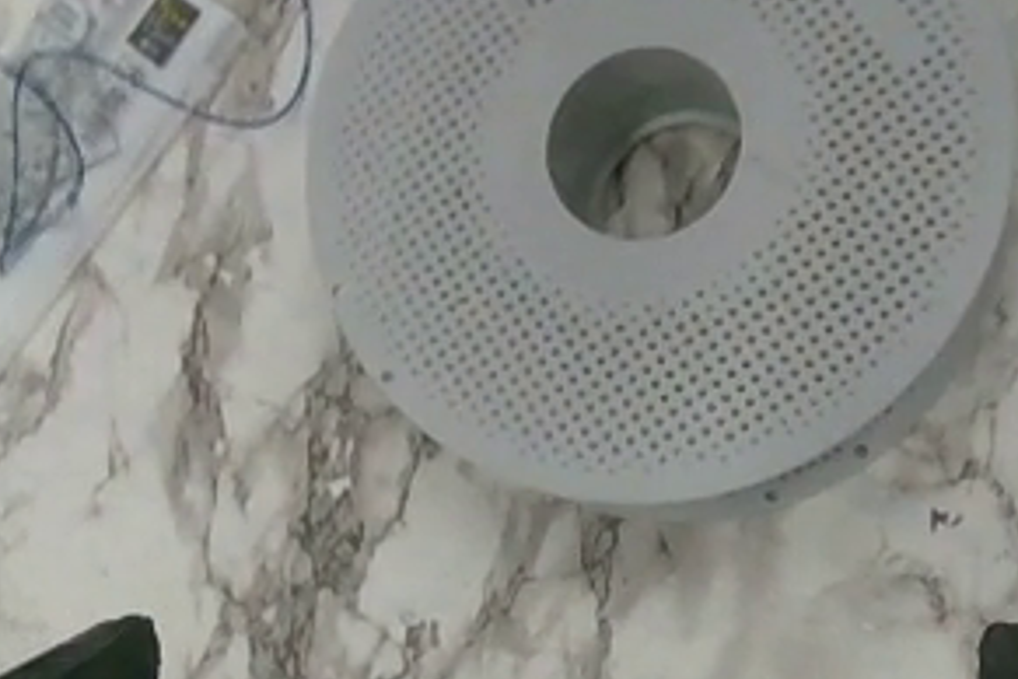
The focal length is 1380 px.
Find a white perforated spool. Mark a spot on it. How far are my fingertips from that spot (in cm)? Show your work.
Where the fingertips would meet: pixel (565, 656), depth ≈ 14.9 cm
White perforated spool: pixel (722, 362), depth ≈ 36.7 cm
Forward = object depth - fingertip depth = 36.7 - 14.9 = 21.8 cm
Right of the fingertips ≈ 3.2 cm
Down from the fingertips ≈ -5.1 cm
Straight-line distance = √(forward² + right² + down²) = √(21.8² + 3.2² + (-5.1)²) = 22.6 cm
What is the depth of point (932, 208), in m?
0.36
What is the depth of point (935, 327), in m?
0.35
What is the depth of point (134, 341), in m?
0.48
